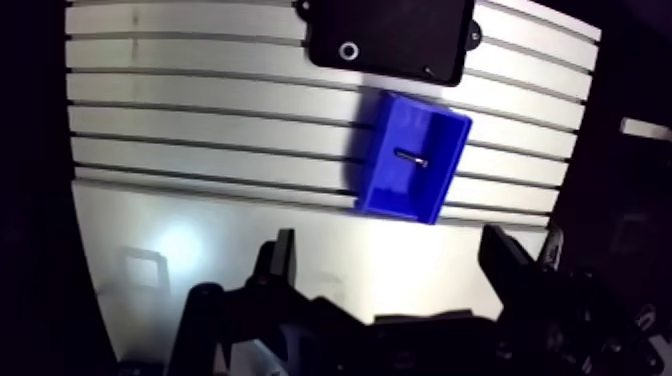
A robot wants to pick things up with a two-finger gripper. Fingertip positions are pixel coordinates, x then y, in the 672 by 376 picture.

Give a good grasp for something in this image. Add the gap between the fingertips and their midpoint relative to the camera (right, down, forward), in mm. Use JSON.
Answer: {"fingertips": [[417, 171], [457, 180]], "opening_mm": 60, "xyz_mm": [155, -21, 494]}

